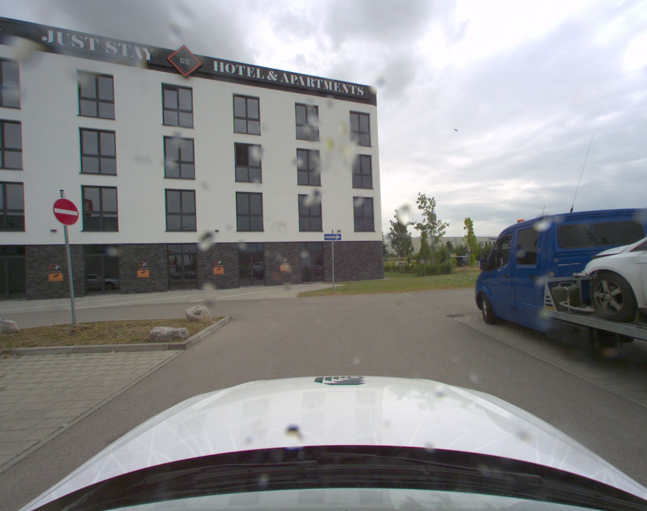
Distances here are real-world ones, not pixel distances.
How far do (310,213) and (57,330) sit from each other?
15708 millimetres

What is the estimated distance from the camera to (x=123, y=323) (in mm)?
7459

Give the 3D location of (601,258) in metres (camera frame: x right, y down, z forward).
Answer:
(3.64, 0.04, 3.82)

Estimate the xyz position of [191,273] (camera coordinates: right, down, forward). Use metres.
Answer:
(-8.15, 1.09, 19.09)

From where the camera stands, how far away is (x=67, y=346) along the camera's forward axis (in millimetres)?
5698

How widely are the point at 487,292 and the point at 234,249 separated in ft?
52.2

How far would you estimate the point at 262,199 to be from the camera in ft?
66.9

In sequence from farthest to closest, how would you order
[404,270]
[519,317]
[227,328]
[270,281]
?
[404,270], [270,281], [227,328], [519,317]

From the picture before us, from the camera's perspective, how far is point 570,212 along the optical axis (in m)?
4.89

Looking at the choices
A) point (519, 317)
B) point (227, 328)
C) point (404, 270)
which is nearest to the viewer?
point (519, 317)

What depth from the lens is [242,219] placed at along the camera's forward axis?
20.3 metres

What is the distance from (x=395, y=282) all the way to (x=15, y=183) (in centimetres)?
2109

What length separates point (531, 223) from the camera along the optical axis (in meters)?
5.30

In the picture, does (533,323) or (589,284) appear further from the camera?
(533,323)

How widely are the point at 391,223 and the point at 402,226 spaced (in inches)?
44.8

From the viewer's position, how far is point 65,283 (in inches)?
665

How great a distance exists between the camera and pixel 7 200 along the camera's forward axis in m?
16.6

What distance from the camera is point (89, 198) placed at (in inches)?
699

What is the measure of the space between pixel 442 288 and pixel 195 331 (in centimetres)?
1116

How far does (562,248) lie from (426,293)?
8.04 m

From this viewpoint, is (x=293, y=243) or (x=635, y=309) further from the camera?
(x=293, y=243)

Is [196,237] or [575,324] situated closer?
[575,324]

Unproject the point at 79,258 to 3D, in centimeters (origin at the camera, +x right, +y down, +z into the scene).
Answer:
(-1334, 19, 1712)
